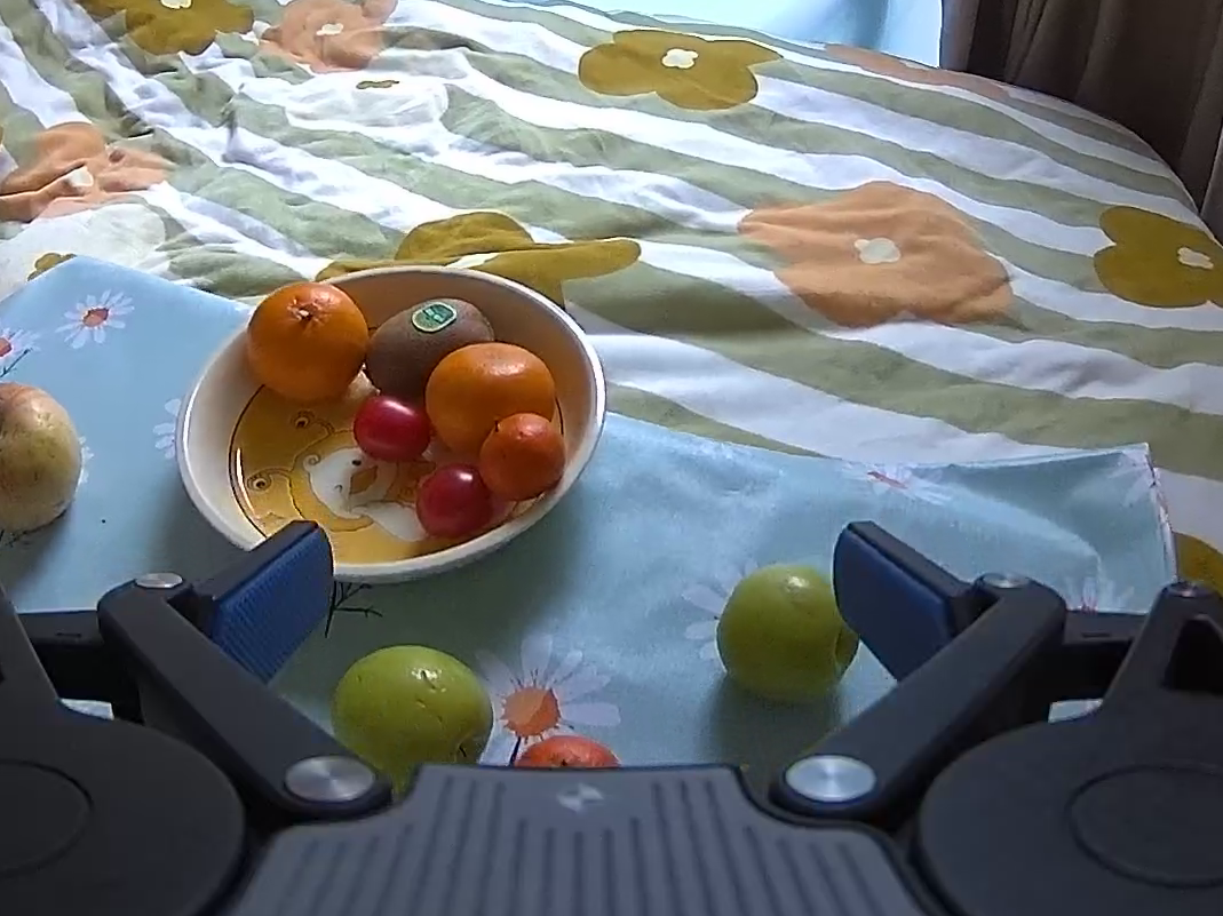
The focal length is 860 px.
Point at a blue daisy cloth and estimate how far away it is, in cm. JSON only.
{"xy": [589, 620], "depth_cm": 33.1}
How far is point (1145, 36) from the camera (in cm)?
112.1
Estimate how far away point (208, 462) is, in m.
0.36
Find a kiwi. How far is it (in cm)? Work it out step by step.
Pixel: (411, 342)
Edge pixels: (374, 384), (470, 304)
Size in the image = √((470 - 374)² + (384 - 304)²) = 125 px
Physical size ≈ 6.1 cm
Distance from the camera = focal length · physical size / size in the image = 860 · 6.1 / 125 = 42.0 cm
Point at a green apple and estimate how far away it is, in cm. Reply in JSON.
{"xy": [786, 640], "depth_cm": 28.0}
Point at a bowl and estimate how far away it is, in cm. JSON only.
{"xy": [310, 445], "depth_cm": 39.5}
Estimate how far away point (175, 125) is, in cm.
110.2
